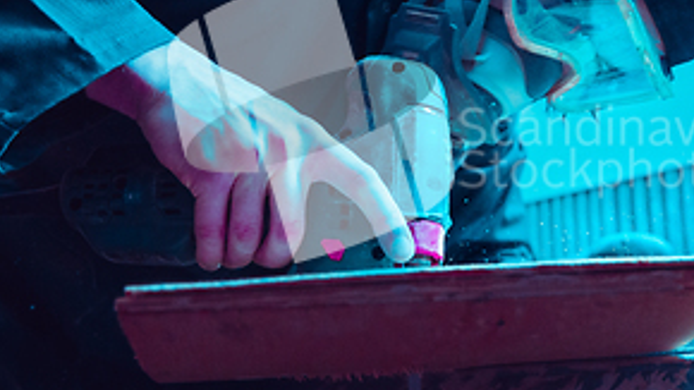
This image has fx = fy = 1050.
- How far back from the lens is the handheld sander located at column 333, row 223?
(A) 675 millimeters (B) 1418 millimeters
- A
